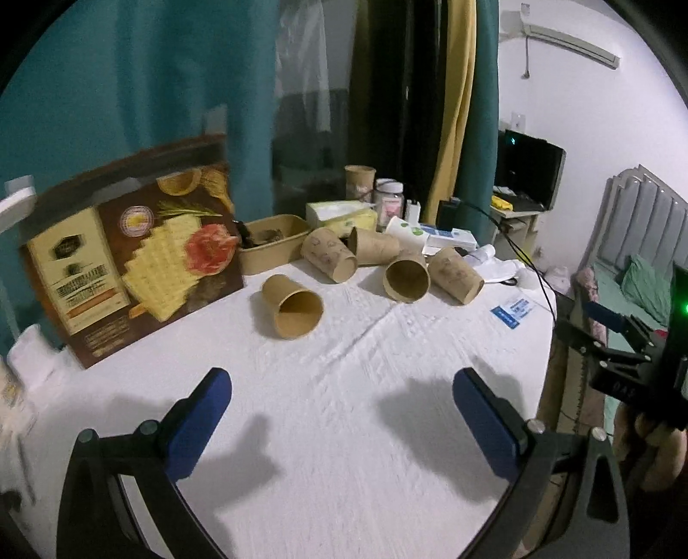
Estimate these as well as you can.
The camera sees the point at x=209, y=388 at a depth of 90 millimetres.
The range from the camera to the point at x=433, y=192 is 922 millimetres.
From the lens, the point at x=130, y=186 is about 228 millimetres away.
